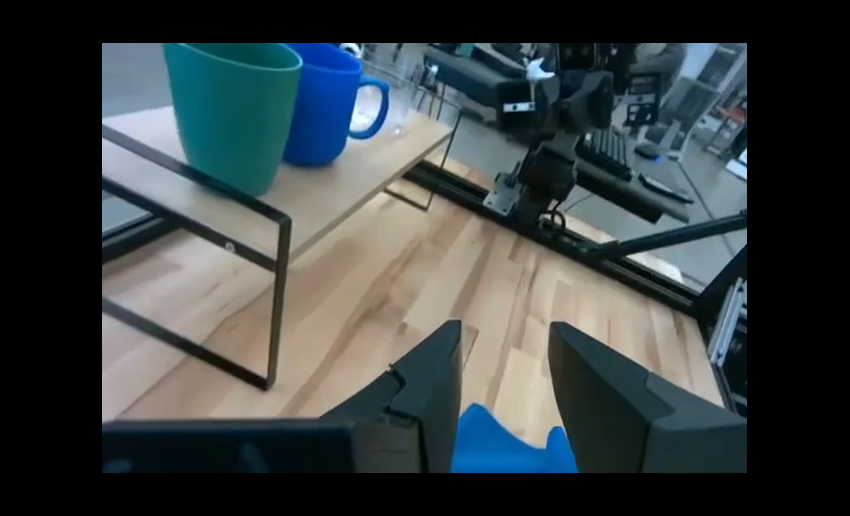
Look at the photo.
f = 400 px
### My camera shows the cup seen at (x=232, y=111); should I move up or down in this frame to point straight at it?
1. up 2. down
1.

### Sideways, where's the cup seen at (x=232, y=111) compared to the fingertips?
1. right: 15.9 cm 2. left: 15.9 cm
2.

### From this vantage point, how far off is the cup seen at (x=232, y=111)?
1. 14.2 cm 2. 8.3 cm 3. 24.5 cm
3.

